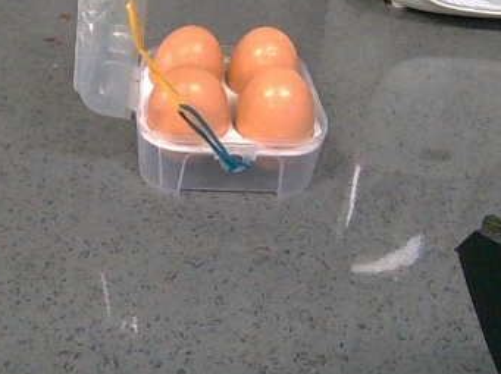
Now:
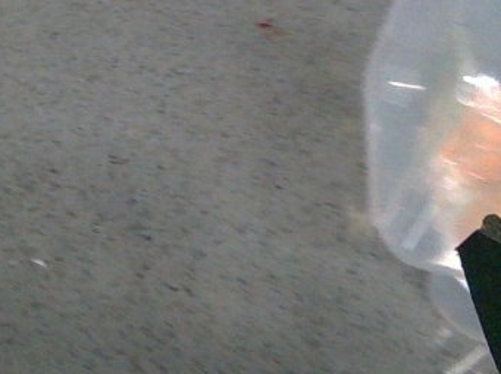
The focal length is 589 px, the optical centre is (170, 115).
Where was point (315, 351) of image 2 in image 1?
[48, 204]
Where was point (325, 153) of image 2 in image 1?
[79, 104]
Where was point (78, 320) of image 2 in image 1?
out of view
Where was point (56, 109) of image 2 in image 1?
out of view
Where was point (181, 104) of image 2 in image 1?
out of view
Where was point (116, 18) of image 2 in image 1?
out of view
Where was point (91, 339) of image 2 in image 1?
out of view
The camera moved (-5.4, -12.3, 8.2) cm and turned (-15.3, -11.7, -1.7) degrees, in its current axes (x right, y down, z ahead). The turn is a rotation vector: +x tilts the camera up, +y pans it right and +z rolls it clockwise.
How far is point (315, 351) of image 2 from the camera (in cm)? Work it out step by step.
Same point in image 1: (48, 204)
Lens distortion: small
With the camera's turn undone = (48, 204) rotated by (15.3, 11.7, 1.7) degrees = (171, 43)
Parallax in y = 43 - 351 = -308 px
Pixels from centre = 43 - 115 = -72 px
Depth = (focal length * move down - pixels from centre * move ahead) / parallax = (589 * (-12.3) - (-72) * 8.2) / (-308) = (-7244.7 - (-590.4)) / (-308) = -6654.3 / (-308) = 21.6 cm
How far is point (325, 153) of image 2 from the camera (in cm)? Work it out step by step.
Same point in image 1: (79, 104)
Lens distortion: small
With the camera's turn undone = (79, 104) rotated by (15.3, 11.7, 1.7) degrees = (202, -59)
Parallax in y = -59 - 153 = -212 px
Pixels from centre = -59 - 115 = -174 px
Depth = (focal length * move down - pixels from centre * move ahead) / parallax = (589 * (-12.3) - (-174) * 8.2) / (-212) = (-7244.7 - (-1426.8)) / (-212) = -5817.9 / (-212) = 27.4 cm
